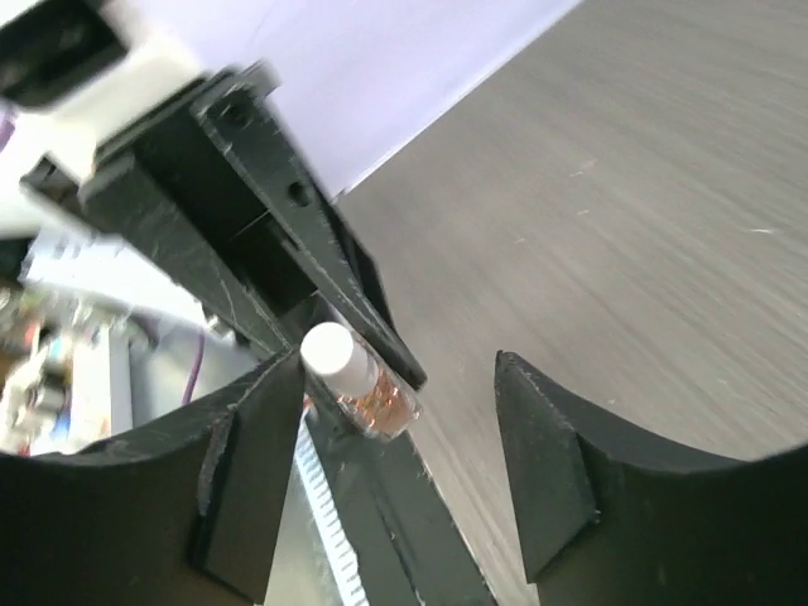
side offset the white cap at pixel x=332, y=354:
Left 18 millimetres
